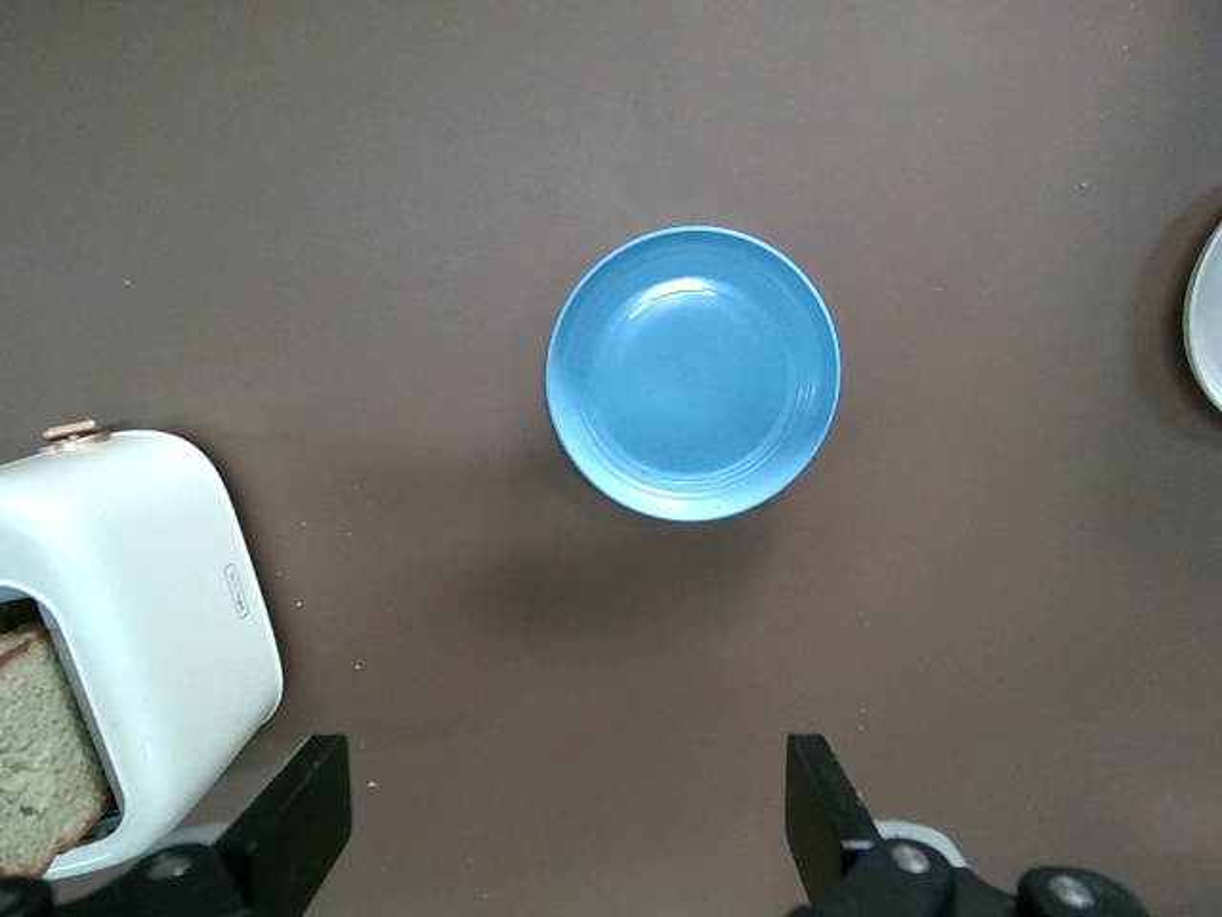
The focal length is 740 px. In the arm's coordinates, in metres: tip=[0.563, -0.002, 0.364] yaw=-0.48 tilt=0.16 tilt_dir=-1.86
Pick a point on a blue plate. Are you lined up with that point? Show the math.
Blue plate: at (694, 358)
Where the gripper would land: (586, 430)
Error right in the image ~ 0.076 m
Error up in the image ~ 0.047 m
Image right, in the arm's axes = (cos(yaw), sin(yaw)) = (cos(-0.48), sin(-0.48)) = (0.887, -0.462)
Image up, in the arm's axes = (-sin(yaw), cos(yaw)) = (0.462, 0.887)
Move = error right * image right + error up * image up = 0.076 * (0.887, -0.462) + 0.047 * (0.462, 0.887) = (0.089, 0.007) m
New position = tip + move = (0.563, -0.002) + (0.089, 0.007) = (0.652, 0.005) m
Distance to move = sqrt(0.089**2 + 0.007**2) = 0.089 m
Lined up (within 0.02 m)? 0.089 >= 0.02, so no
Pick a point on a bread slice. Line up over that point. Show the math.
Bread slice: at (52, 778)
Where the gripper would land: (586, 430)
Error right in the image ~ -0.271 m
Error up in the image ~ -0.136 m
Image right, in the arm's axes = (cos(yaw), sin(yaw)) = (cos(-0.48), sin(-0.48)) = (0.887, -0.462)
Image up, in the arm's axes = (-sin(yaw), cos(yaw)) = (0.462, 0.887)
Move = error right * image right + error up * image up = -0.271 * (0.887, -0.462) + (-0.136) * (0.462, 0.887) = (-0.303, 0.005) m
New position = tip + move = (0.563, -0.002) + (-0.303, 0.005) = (0.260, 0.003) m
Distance to move = sqrt((-0.303)**2 + 0.005**2) = 0.303 m
Lined up before moving (within 0.02 m)? 0.303 >= 0.02, so no
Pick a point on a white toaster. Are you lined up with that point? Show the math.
White toaster: at (121, 535)
Where the gripper would land: (586, 430)
Error right in the image ~ -0.254 m
Error up in the image ~ -0.028 m
Image right, in the arm's axes = (cos(yaw), sin(yaw)) = (cos(-0.48), sin(-0.48)) = (0.887, -0.462)
Image up, in the arm's axes = (-sin(yaw), cos(yaw)) = (0.462, 0.887)
Move = error right * image right + error up * image up = -0.254 * (0.887, -0.462) + (-0.028) * (0.462, 0.887) = (-0.238, 0.093) m
New position = tip + move = (0.563, -0.002) + (-0.238, 0.093) = (0.325, 0.091) m
Distance to move = sqrt((-0.238)**2 + 0.093**2) = 0.256 m
Lined up (within 0.02 m)? 0.256 >= 0.02, so no
